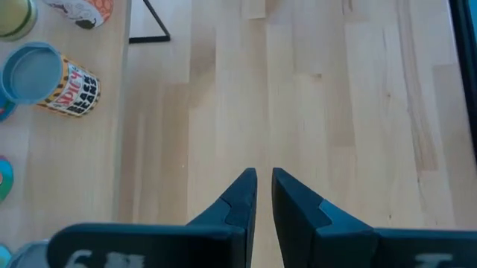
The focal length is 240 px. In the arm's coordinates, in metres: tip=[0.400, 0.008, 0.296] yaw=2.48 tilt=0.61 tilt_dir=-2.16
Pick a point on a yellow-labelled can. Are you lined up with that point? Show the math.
Yellow-labelled can: at (54, 78)
Going straight down, the gripper lands at: (257, 194)
Gap right in the picture ≈ -0.198 m
Gap up in the picture ≈ 0.107 m
Picture right, in the arm's axes = (cos(yaw), sin(yaw)) = (cos(2.48), sin(2.48)) = (-0.789, 0.614)
Picture up, in the arm's axes = (-sin(yaw), cos(yaw)) = (-0.614, -0.789)
Move = gap right × picture right + gap up × picture up = -0.198 × (-0.789, 0.614) + 0.107 × (-0.614, -0.789) = (0.091, -0.206) m
Goal = tip + move = (0.400, 0.008) + (0.091, -0.206) = (0.491, -0.198) m
Distance to move = √(0.091² + (-0.206)²) = 0.225 m
Lined up (within 0.02 m)? 0.225 ≥ 0.02, so no
